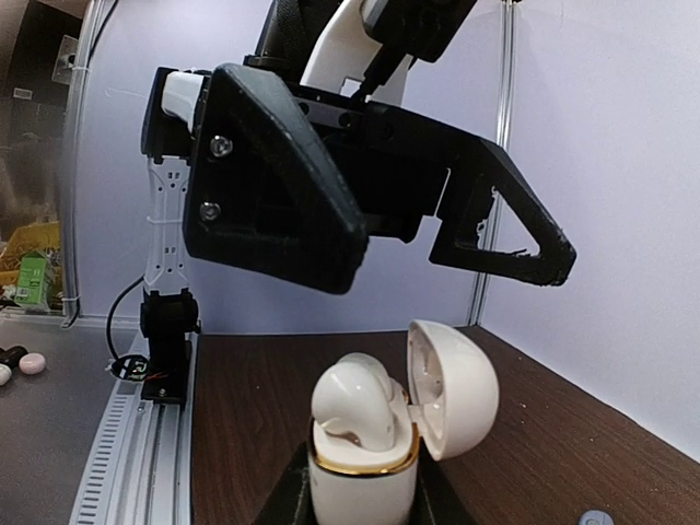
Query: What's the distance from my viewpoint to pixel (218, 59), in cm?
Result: 64.6 cm
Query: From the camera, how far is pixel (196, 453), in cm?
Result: 37.8 cm
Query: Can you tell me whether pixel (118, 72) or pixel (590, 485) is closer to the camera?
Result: pixel (590, 485)
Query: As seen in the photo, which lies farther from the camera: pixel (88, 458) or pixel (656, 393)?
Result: pixel (656, 393)
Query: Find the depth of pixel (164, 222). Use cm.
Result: 46.1 cm
